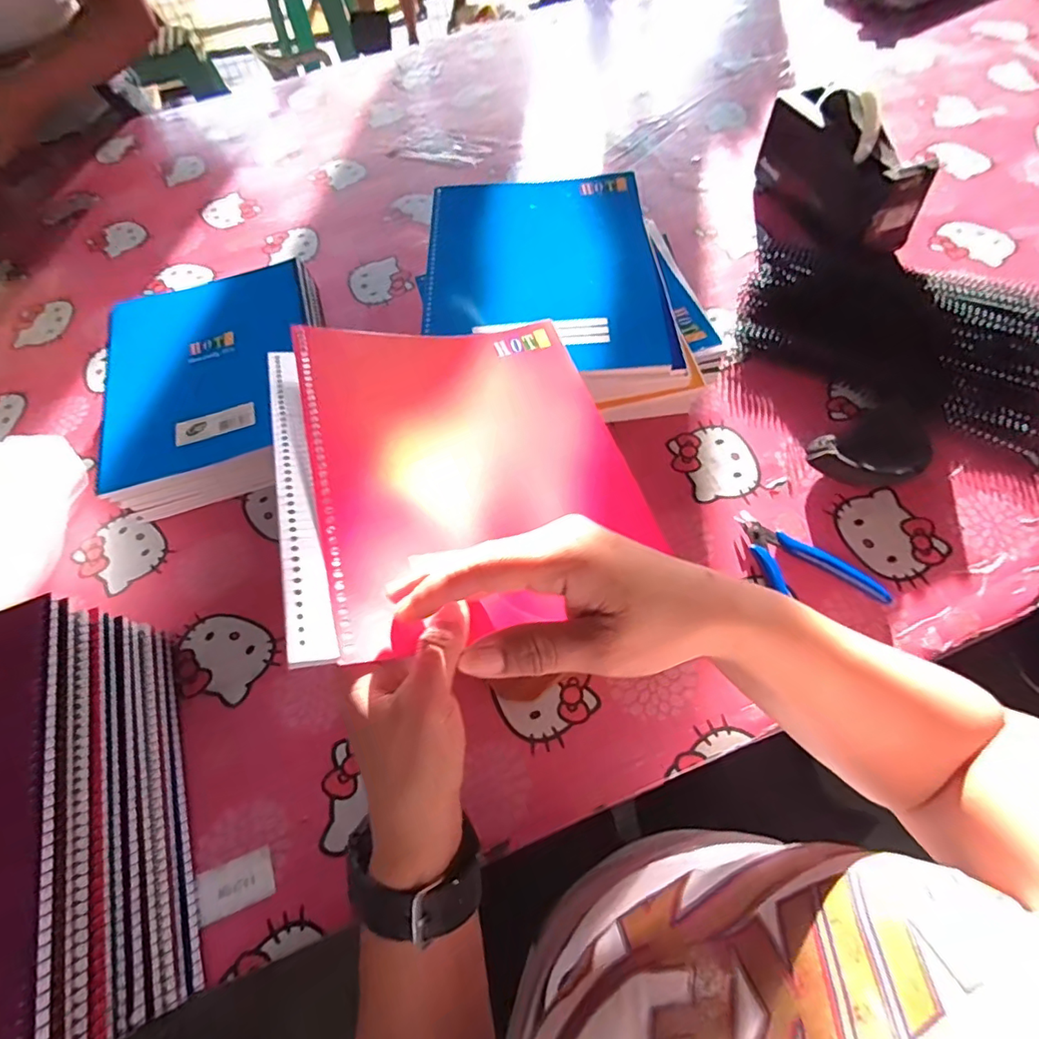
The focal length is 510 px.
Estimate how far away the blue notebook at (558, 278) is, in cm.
45.5
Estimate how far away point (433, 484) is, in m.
0.318
